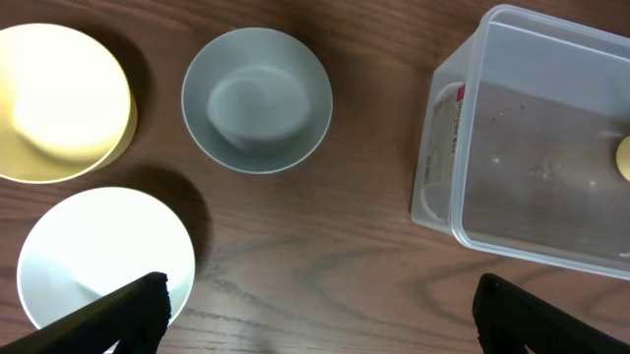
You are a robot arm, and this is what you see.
**Question:** For a grab at the centre of this view, which way would the grab be too far relative to the yellow bowl near [69, 117], right or left?
**Answer:** right

**Question:** If you cut the photo in half but wanted to keep the part of the container near [522, 190], which half would you keep, right or left?
**Answer:** right

